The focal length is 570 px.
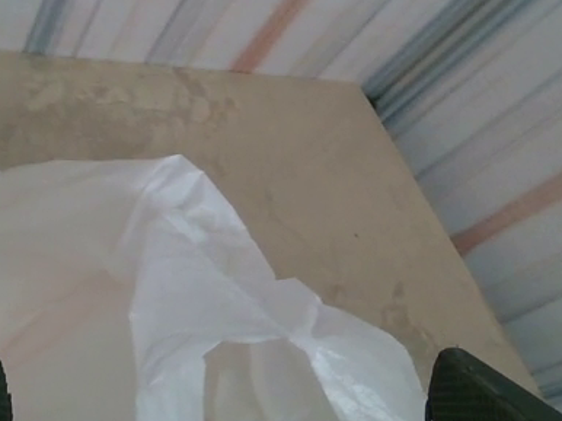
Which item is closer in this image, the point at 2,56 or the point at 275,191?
the point at 2,56

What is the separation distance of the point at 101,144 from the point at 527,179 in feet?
1.856

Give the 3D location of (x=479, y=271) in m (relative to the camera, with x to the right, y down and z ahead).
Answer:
(0.280, 0.086, 0.850)

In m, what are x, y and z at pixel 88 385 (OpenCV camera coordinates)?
(-0.130, 0.118, 0.374)

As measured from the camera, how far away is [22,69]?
504 mm

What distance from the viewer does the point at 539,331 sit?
2.633 feet

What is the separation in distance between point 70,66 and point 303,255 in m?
0.309

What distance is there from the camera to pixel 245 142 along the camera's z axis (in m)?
0.648

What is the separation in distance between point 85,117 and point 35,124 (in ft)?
0.173

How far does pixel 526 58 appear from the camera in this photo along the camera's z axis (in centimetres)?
77.9

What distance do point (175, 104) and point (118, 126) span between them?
3.45 inches

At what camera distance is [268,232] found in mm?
596

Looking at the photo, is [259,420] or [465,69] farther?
[465,69]

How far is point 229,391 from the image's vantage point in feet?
1.518

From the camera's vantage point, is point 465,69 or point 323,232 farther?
point 465,69

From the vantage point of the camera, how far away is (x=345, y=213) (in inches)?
27.34

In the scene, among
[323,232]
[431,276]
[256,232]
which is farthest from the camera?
[431,276]

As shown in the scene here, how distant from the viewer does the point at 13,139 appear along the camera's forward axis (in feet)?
1.512

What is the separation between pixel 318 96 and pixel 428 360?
0.369 meters

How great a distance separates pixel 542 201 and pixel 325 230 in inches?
12.58

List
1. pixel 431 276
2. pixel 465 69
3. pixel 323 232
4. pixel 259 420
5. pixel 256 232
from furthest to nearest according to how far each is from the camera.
pixel 465 69 > pixel 431 276 > pixel 323 232 > pixel 256 232 > pixel 259 420

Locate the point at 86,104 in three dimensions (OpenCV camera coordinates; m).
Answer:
(-0.189, -0.103, 0.531)

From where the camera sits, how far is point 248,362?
0.484m
